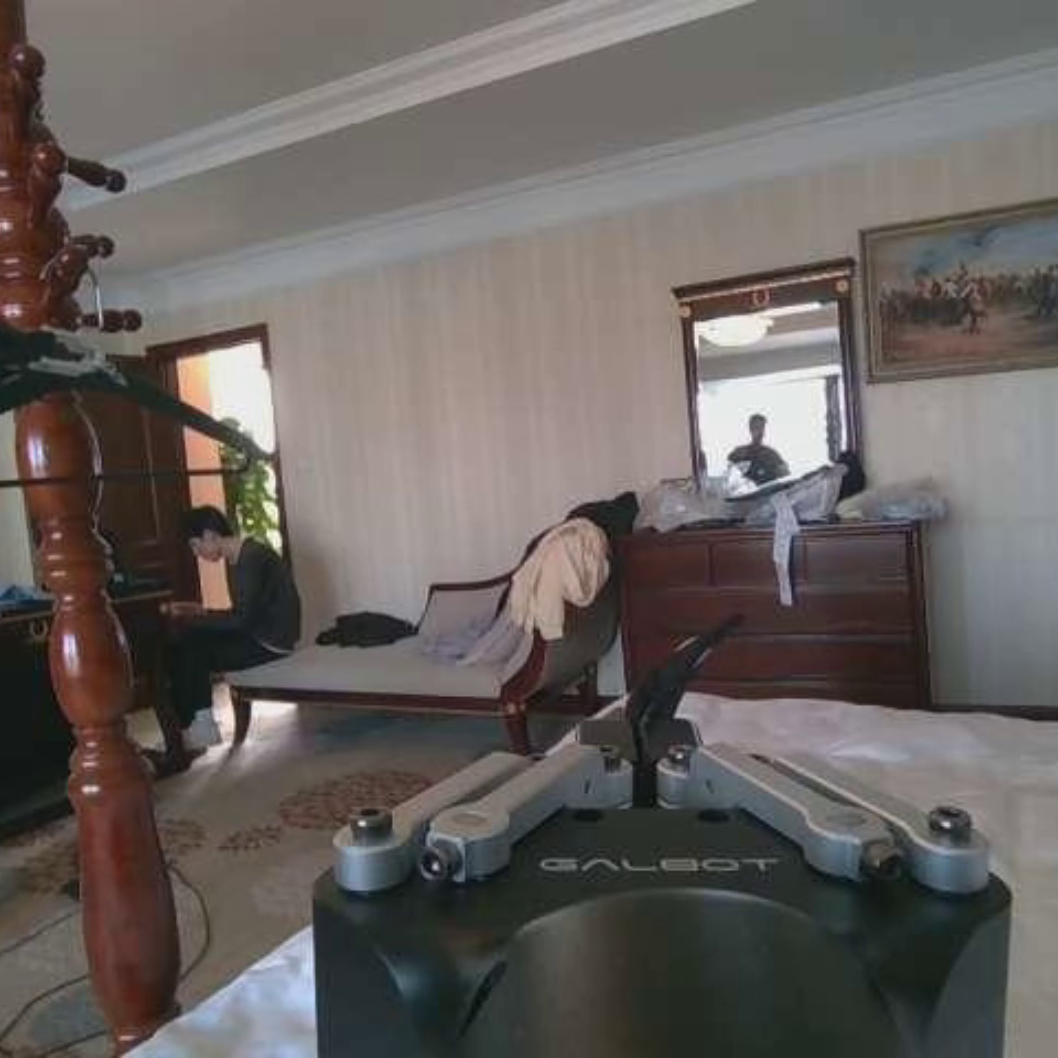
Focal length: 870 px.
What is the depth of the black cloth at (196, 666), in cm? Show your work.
Physical span ~ 39.9 cm
Edges: (168, 688), (243, 631)
Apparent span = sqrt((243 - 168)**2 + (688 - 631)**2) = 94 px
Distance = focal length * physical span / apparent span = 870 * 39.9 / 94 = 369.3 cm
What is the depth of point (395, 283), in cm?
441.2
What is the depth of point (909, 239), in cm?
338.7
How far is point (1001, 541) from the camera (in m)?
3.364
